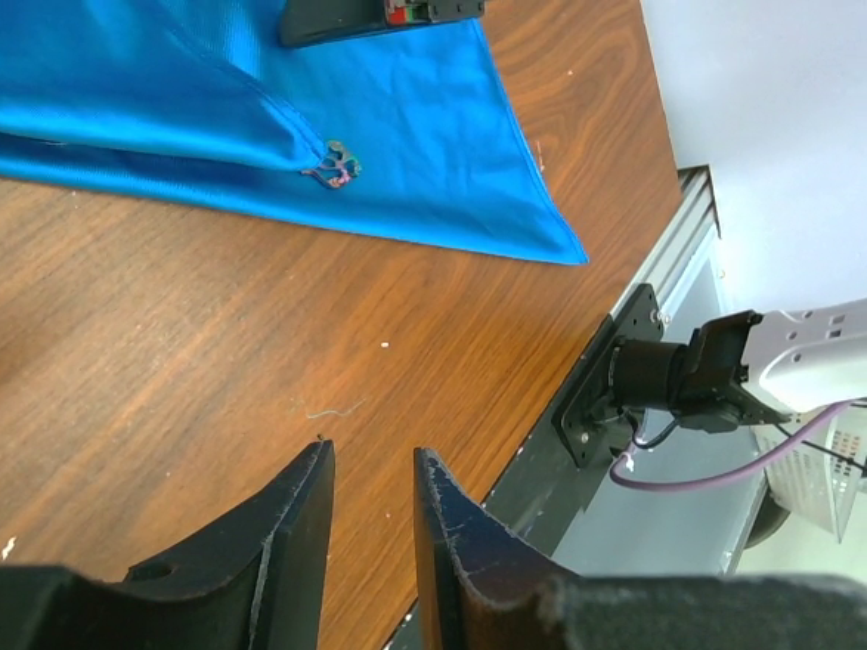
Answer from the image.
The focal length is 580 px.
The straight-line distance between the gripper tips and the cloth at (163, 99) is eighteen centimetres.
